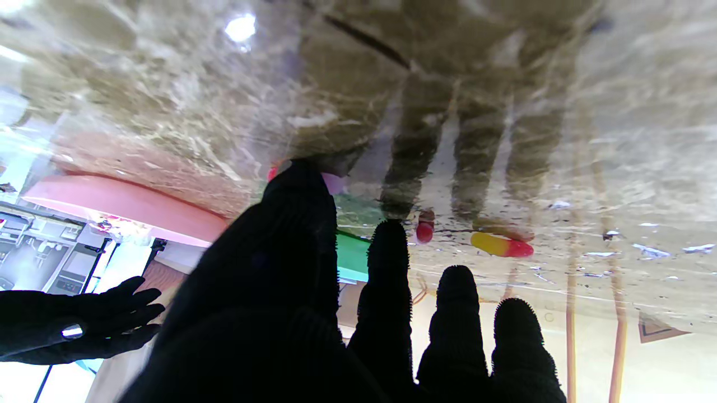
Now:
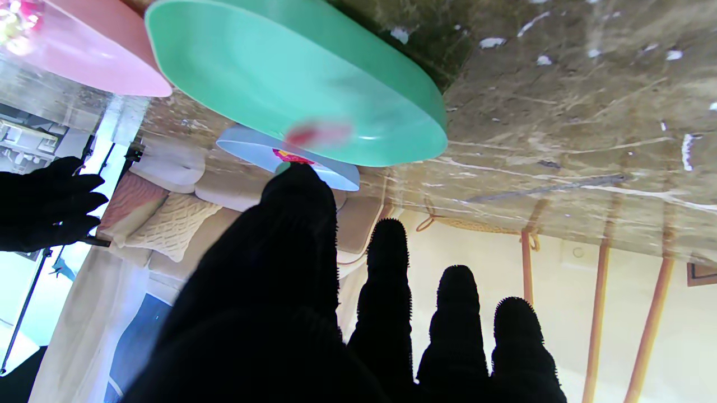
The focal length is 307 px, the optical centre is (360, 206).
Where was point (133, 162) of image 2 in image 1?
[158, 252]
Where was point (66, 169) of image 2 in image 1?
[131, 289]
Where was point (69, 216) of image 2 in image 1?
[134, 326]
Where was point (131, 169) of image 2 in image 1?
[156, 258]
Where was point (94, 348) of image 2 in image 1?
out of view
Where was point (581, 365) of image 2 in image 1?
out of view
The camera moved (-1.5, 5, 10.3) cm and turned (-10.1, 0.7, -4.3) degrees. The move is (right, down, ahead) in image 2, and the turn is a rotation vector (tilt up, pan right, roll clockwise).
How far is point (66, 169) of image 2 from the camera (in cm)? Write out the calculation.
Same point in image 1: (131, 289)
Lens distortion: small
With the camera's turn undone = (131, 289) rotated by (10.1, -0.7, 4.3) degrees = (128, 217)
Parallax in x = 128 - 66 = 62 px
Pixels from centre = 128 - 360 = -232 px
Depth = (focal length * move right - pixels from centre * move ahead) / parallax = (307 * (-1.5) - (-232) * 10.3) / 62 = (-460.5 - (-2389.6)) / 62 = 1929.1 / 62 = 31.1 cm
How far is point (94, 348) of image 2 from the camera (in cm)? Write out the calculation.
Same point in image 1: out of view, so can't triangulate
Depth ≈ 79.0 cm
